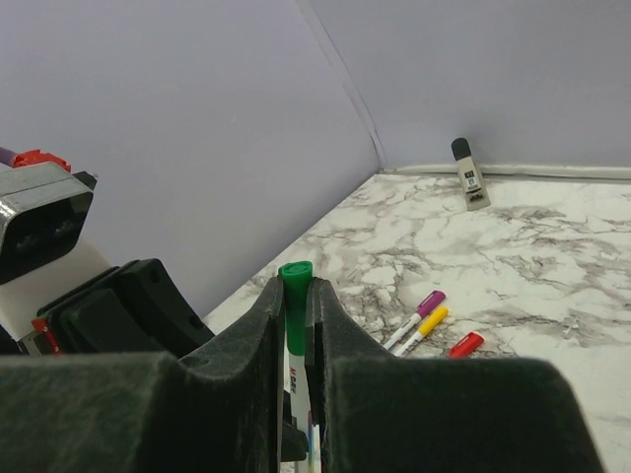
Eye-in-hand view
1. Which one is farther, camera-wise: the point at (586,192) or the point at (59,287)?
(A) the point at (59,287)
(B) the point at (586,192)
B
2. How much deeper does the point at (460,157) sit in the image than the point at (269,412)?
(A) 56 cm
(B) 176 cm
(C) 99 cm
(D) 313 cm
A
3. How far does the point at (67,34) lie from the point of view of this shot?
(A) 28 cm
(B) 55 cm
B
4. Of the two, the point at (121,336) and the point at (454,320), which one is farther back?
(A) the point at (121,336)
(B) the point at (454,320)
B
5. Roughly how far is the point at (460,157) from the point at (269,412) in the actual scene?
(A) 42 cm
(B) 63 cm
B
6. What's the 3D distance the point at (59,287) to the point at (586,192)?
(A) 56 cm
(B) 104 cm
A
